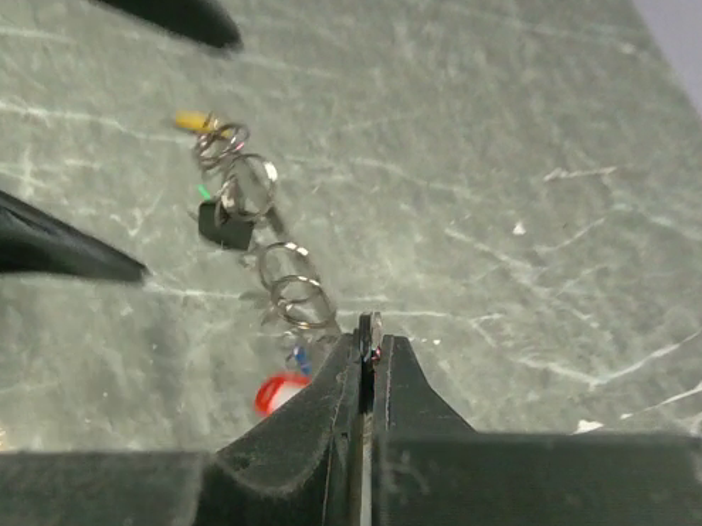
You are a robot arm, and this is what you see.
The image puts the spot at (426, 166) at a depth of 0.553 metres.
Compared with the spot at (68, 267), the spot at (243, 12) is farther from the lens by 0.422 metres.
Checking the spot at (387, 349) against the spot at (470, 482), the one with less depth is the spot at (470, 482).
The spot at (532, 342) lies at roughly 0.494 metres from the camera.
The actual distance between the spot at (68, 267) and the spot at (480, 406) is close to 0.356 metres.
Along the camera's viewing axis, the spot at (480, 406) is 0.465 metres out.
